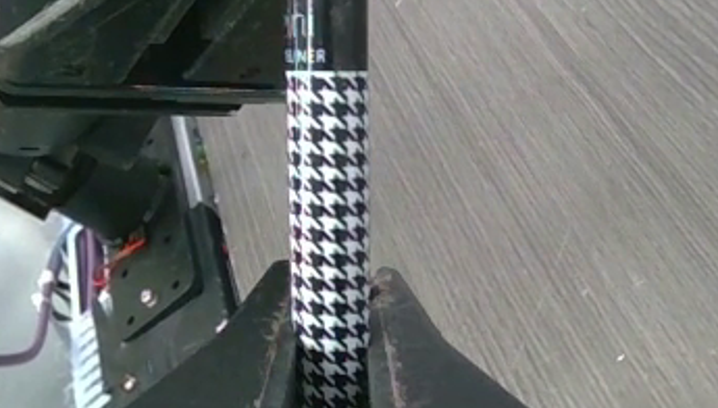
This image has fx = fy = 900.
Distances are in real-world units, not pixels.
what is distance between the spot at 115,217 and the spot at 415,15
~230 mm
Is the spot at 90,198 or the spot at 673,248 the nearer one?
the spot at 673,248
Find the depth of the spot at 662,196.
~388 mm
